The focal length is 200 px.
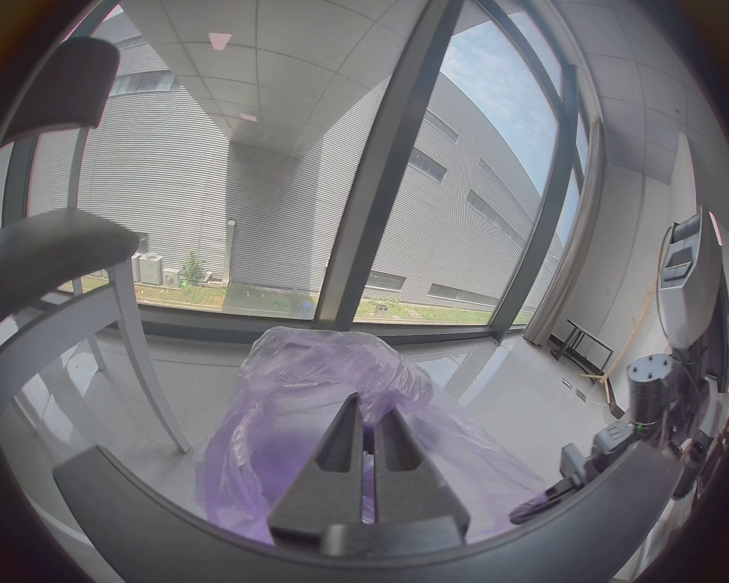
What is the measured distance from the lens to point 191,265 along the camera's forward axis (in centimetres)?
48.8

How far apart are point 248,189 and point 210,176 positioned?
0.117m

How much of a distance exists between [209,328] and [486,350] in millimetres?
1531

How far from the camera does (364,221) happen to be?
50.3 centimetres

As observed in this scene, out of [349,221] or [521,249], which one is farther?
[521,249]

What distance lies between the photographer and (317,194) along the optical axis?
22.07 inches

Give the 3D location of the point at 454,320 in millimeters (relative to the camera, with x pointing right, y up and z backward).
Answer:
(584, -180, -1196)

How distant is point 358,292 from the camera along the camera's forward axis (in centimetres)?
59.5

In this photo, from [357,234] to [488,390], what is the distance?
919 mm

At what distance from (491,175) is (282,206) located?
3.198 ft

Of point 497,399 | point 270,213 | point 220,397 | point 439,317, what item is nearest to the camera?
point 220,397

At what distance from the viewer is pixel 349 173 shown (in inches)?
22.26

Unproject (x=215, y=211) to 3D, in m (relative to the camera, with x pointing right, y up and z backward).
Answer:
(-0.426, 0.233, -0.455)

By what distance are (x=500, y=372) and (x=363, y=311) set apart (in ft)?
2.950

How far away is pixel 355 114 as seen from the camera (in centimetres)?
47.9

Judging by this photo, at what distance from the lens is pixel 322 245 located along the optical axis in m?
0.642

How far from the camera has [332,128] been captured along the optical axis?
479mm

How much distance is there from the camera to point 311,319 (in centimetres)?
76.1

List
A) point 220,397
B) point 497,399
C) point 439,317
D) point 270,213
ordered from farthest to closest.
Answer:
point 439,317
point 497,399
point 270,213
point 220,397

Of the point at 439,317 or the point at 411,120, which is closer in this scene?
the point at 411,120

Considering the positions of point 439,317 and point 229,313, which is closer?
point 229,313

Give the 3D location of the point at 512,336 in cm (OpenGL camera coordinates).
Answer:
(150.1, -44.8, -167.8)

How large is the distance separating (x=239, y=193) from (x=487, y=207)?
109.4cm
